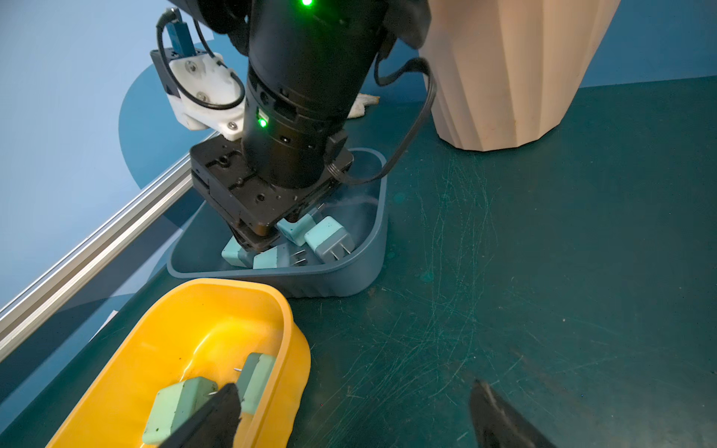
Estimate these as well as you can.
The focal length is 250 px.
Would the test x > width / 2 evaluate to true for the yellow bin at pixel <215, 319>?
no
With the camera held level facing south, which way from centre lies the yellow bin at pixel <215, 319>, east or west?
east
